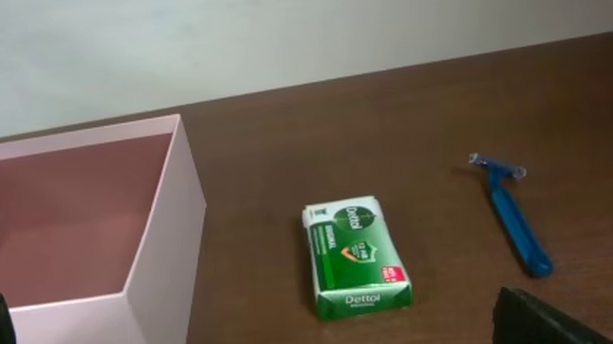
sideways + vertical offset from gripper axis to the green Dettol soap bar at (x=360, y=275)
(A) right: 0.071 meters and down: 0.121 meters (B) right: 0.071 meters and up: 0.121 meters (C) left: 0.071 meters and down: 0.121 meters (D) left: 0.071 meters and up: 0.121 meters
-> A
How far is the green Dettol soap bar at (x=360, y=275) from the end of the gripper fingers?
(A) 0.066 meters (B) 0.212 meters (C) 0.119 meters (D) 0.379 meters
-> B
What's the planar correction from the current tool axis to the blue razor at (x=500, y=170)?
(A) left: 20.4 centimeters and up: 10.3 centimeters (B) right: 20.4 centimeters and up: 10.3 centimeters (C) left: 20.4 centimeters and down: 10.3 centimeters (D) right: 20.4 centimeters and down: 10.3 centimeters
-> D
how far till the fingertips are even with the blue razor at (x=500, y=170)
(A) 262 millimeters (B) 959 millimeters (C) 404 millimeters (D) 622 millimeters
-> A
